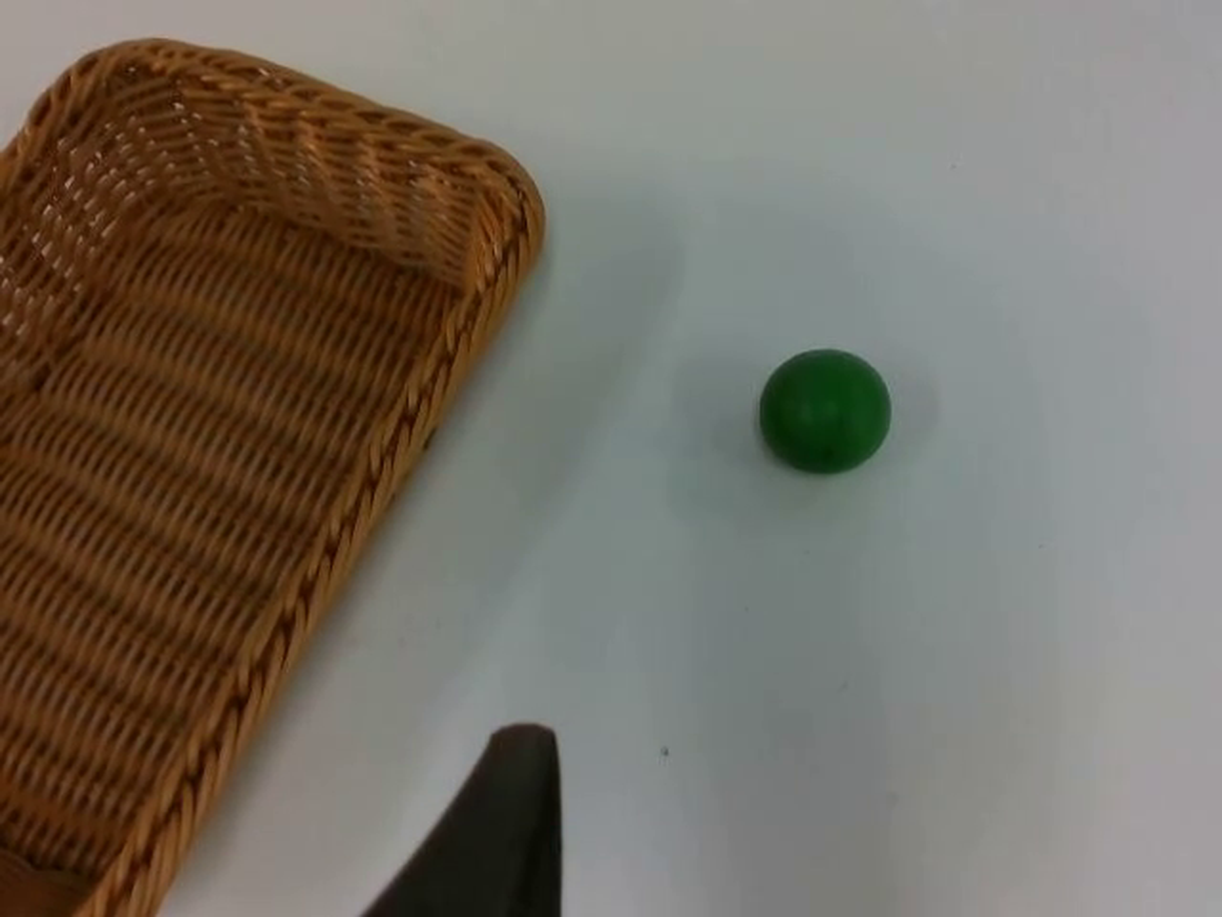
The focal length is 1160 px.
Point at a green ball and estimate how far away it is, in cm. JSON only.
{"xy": [825, 402], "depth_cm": 38.3}
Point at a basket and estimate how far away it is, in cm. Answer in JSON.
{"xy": [260, 266], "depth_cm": 44.2}
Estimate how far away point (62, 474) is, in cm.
41.2
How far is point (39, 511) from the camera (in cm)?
40.7
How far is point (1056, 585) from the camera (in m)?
0.391
